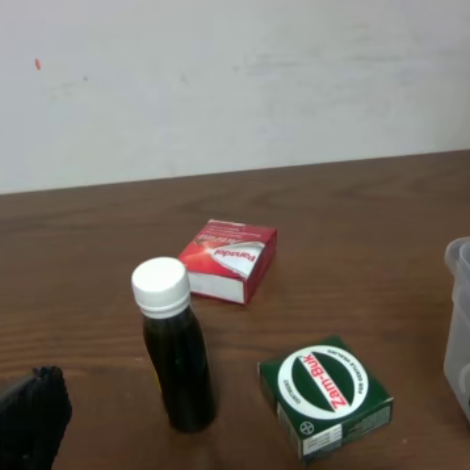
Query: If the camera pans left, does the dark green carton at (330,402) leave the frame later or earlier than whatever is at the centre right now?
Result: earlier
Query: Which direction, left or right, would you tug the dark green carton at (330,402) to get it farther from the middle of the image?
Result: right
